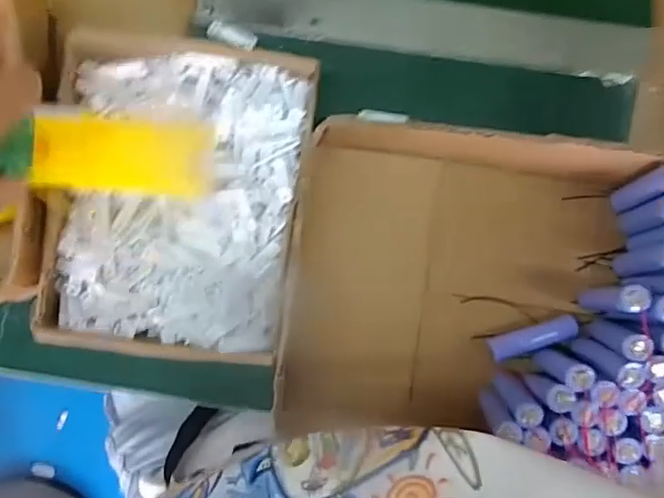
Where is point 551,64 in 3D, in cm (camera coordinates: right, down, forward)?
(17.3, -14.7, 45.8)

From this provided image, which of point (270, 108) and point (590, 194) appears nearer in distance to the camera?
point (270, 108)

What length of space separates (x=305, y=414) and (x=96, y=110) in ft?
0.973

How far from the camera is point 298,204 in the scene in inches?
14.33

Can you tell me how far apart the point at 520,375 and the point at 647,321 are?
0.096 meters

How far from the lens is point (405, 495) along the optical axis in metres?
0.266

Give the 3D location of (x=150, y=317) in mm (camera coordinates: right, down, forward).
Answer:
(-127, 48, 372)

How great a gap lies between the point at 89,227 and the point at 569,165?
12.99 inches

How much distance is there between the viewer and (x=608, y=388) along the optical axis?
0.386 meters

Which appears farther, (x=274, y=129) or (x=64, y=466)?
(x=64, y=466)

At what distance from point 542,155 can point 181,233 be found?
252 millimetres

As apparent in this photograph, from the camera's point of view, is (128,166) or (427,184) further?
(427,184)

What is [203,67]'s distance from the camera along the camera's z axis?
37.1 cm

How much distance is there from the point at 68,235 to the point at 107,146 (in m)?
0.101

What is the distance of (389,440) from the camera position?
0.942 feet

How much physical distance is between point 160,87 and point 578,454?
37.6cm

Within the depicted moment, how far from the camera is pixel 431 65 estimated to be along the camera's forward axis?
1.551ft

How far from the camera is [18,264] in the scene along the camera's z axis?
34.1cm

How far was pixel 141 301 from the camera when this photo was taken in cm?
37.7

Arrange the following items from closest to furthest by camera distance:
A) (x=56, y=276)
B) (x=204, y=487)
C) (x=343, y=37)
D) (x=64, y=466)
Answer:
(x=204, y=487), (x=56, y=276), (x=343, y=37), (x=64, y=466)

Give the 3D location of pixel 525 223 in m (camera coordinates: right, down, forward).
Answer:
(0.155, -0.021, 0.467)

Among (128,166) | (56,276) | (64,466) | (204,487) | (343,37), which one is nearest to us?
(204,487)

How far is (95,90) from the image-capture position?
36.6 centimetres
